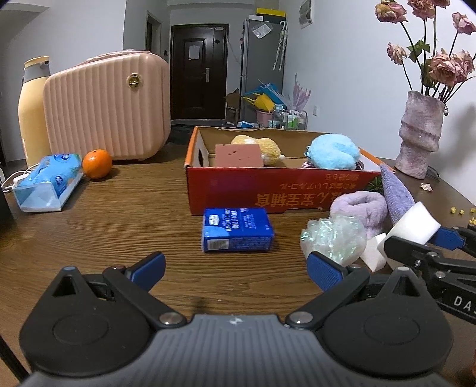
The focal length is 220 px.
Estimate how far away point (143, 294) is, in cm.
7.1
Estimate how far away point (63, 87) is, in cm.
32.4
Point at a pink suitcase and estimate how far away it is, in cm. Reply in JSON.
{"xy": [109, 102], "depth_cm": 36.5}
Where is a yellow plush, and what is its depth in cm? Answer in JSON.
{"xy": [271, 155], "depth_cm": 42.7}
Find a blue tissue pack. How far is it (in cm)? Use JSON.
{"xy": [228, 229], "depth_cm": 23.2}
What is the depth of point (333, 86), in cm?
136.1
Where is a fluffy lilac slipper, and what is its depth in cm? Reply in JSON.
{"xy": [366, 206], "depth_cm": 23.1}
